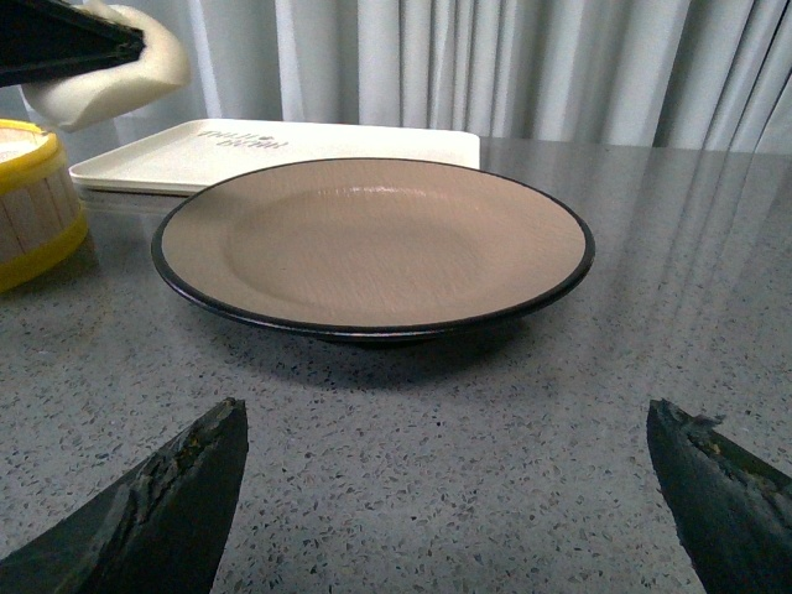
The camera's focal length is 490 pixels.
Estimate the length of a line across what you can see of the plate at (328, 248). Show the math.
Physical size ≈ 20.4 cm
Opposite edges: (152, 249), (593, 249)
Apparent size = 593 − 152 = 441 px
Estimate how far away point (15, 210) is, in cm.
28.1
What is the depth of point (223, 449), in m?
0.087
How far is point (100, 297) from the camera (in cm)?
28.5
